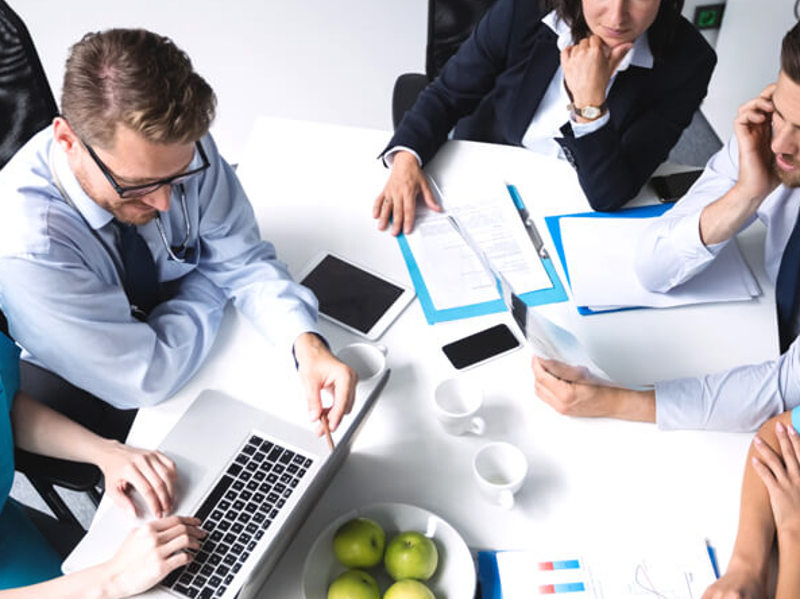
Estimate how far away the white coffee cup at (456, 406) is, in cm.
141.0
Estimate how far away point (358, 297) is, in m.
1.630
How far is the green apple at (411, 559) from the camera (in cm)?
118.5
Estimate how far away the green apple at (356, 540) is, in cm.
119.3
